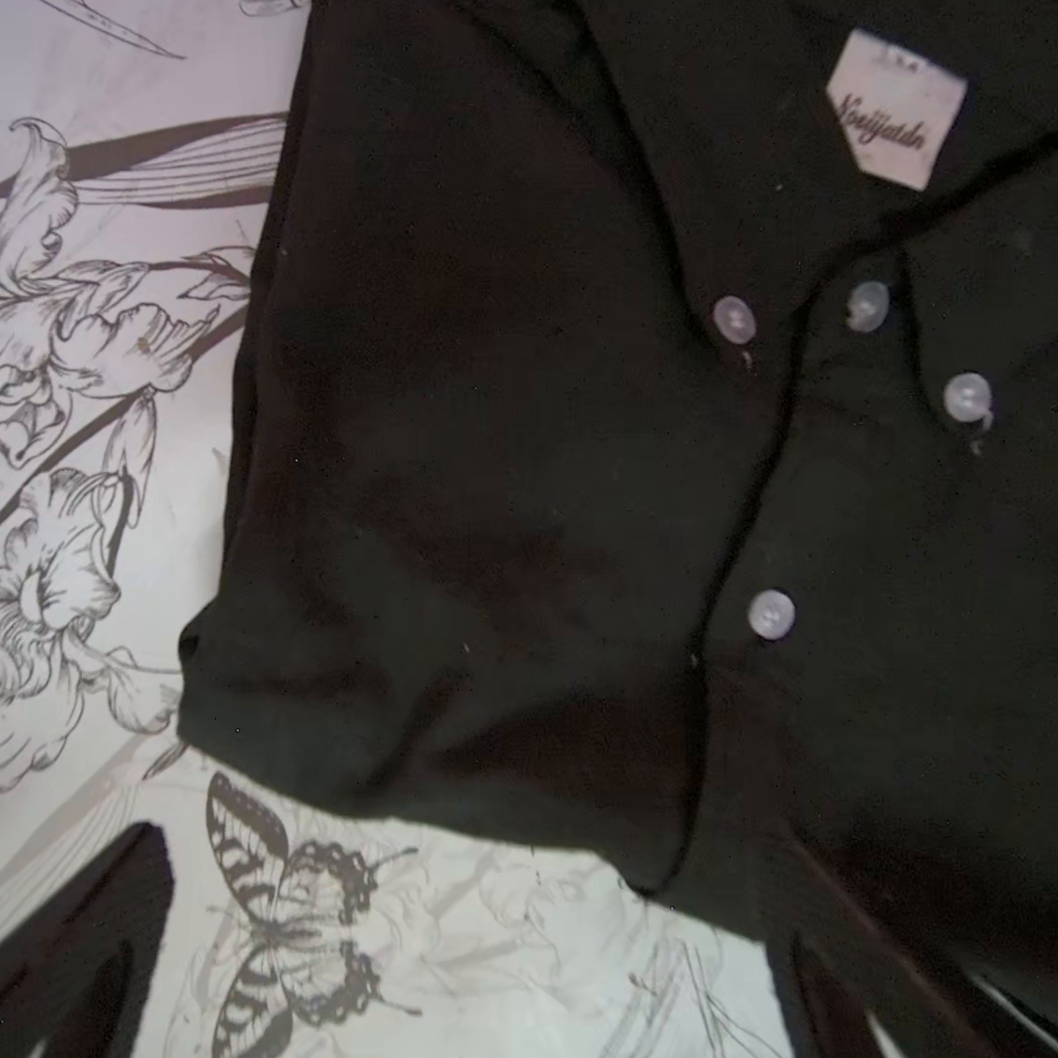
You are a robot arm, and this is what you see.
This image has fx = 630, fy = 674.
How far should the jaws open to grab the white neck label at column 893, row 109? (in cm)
3.3 centimeters
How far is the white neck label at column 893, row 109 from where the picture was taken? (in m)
0.163 meters
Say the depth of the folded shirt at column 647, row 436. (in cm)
16.3 centimeters
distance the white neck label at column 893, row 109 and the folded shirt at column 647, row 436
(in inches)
4.0 inches
